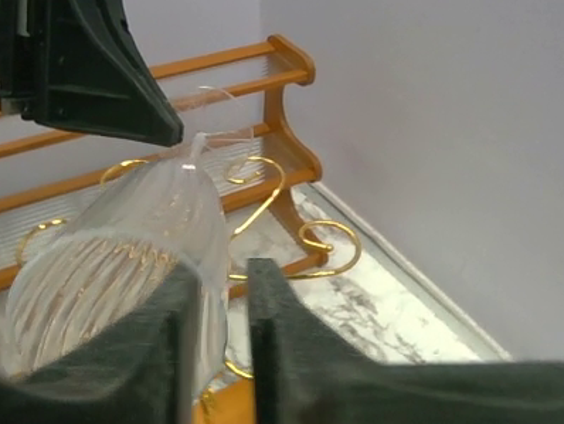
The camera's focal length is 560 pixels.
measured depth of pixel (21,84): 31.4 centimeters
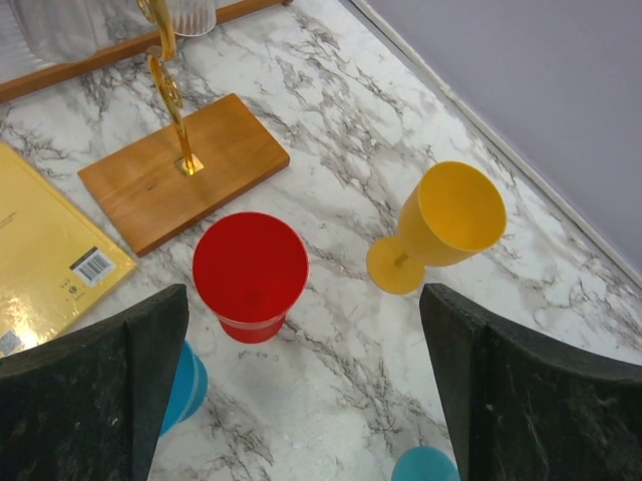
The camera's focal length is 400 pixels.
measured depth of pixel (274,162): 48.4 centimeters
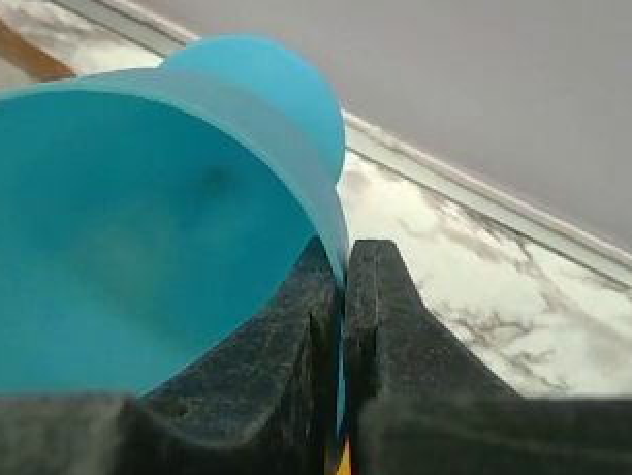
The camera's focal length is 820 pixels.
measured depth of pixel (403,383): 8.4 centimeters
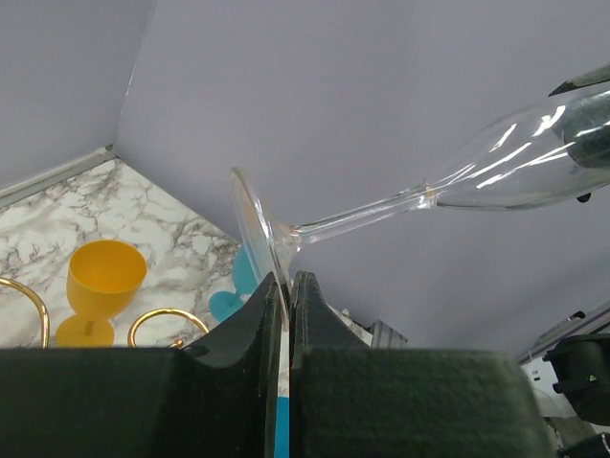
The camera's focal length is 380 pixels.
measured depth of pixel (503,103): 60.9 centimeters
